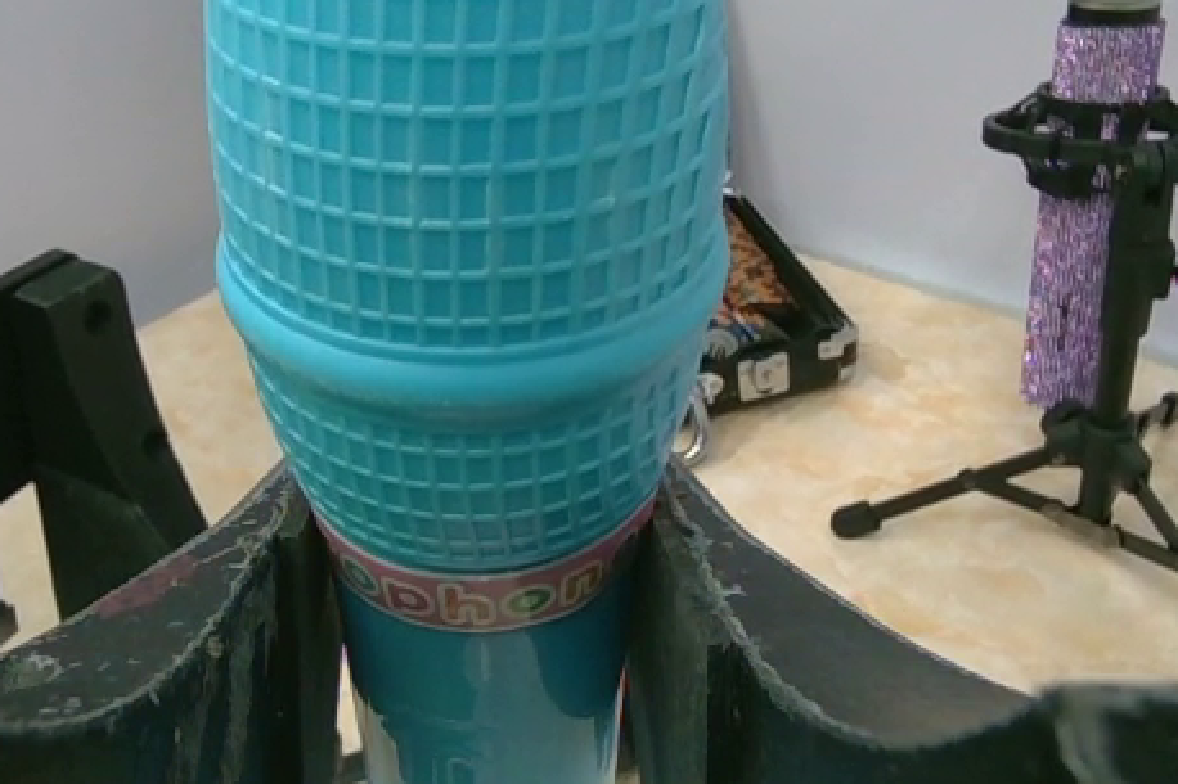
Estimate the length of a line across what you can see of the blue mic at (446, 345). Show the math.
True span: about 3.6 cm
Endpoints: (245, 345), (703, 345)
Apparent span = 703 - 245 = 458 px
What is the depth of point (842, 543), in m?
0.53
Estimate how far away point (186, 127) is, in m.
0.86
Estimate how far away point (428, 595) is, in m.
0.10
